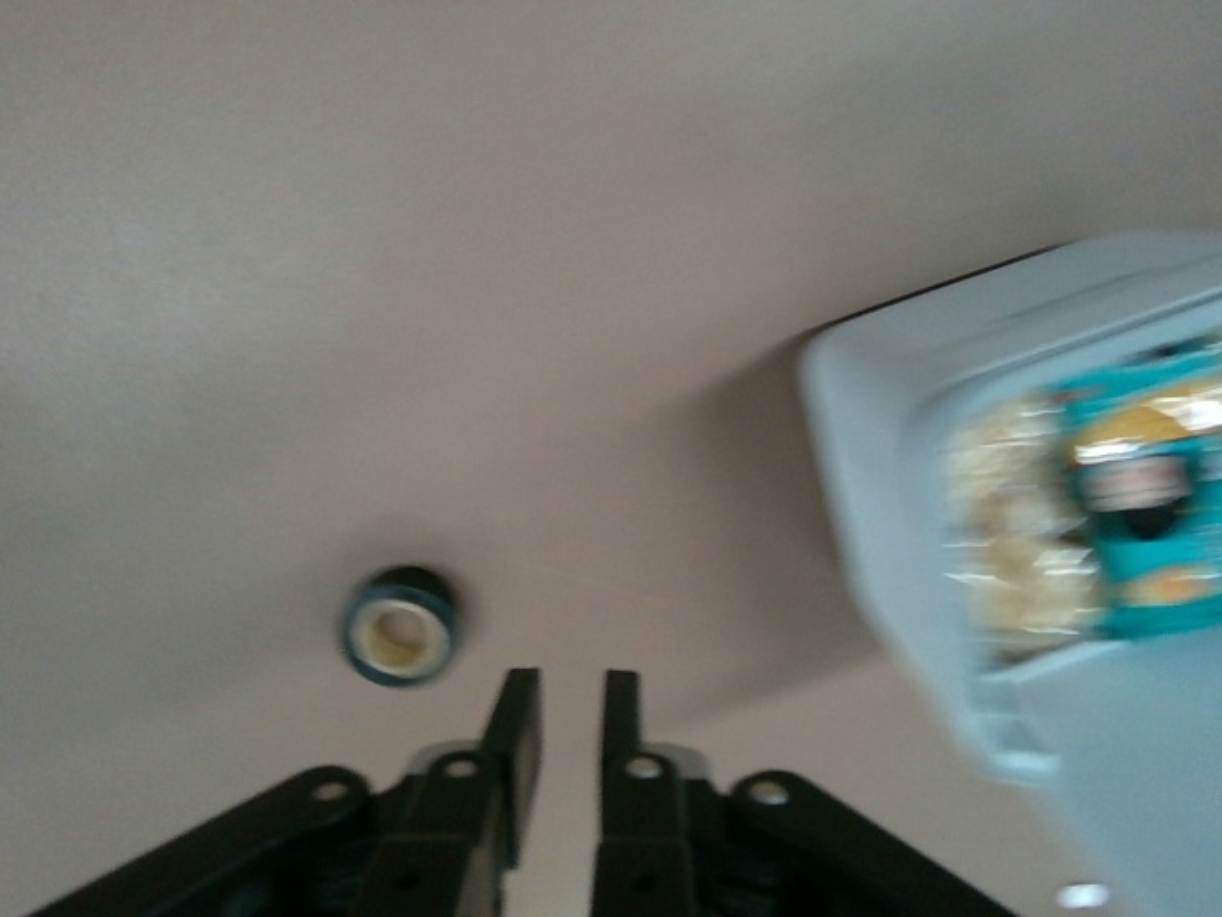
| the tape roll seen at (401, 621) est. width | 4.9 centimeters. |
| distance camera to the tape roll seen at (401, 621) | 33.0 centimeters. |
